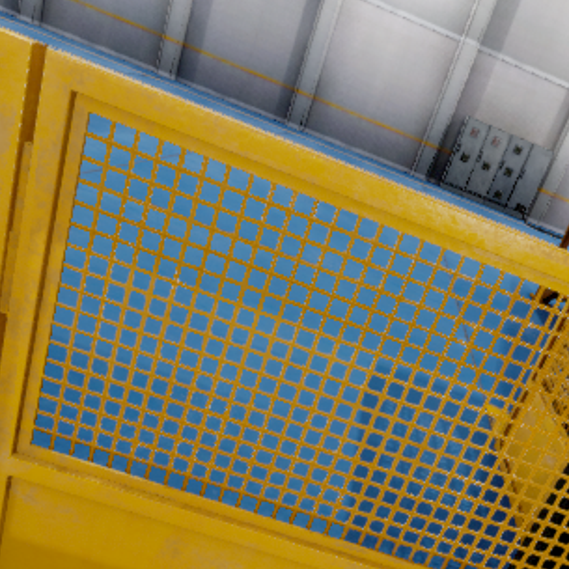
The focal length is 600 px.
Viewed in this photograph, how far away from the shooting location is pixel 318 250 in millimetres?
6600

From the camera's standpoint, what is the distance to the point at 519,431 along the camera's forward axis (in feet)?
10.7

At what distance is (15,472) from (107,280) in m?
0.59

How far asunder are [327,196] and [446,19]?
18.4 m

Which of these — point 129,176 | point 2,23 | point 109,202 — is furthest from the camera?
point 2,23

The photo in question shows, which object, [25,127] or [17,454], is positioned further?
[17,454]

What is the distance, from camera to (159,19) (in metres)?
19.2

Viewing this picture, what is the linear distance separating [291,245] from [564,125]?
1466 cm

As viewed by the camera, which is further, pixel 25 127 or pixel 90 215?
pixel 90 215

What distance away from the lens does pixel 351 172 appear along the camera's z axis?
1291 mm

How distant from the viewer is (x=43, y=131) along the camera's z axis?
4.58 ft

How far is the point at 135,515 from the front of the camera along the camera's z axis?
65.8 inches

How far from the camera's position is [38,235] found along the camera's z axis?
1.47 meters

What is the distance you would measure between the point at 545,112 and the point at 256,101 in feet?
28.8

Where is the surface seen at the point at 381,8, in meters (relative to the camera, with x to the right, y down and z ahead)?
(2.97, -7.83, 17.87)

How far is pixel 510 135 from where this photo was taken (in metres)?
17.4

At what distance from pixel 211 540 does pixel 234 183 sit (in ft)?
23.2

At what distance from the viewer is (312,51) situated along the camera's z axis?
18343mm

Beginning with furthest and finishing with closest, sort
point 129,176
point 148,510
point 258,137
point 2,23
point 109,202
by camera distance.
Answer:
1. point 2,23
2. point 109,202
3. point 148,510
4. point 129,176
5. point 258,137

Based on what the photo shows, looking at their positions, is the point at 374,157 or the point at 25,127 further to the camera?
the point at 374,157

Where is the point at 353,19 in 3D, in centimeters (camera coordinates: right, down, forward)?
(219, -755, 1811)

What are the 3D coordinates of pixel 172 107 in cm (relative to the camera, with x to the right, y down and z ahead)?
(-21, -35, 133)

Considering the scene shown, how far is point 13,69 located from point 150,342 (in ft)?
7.66
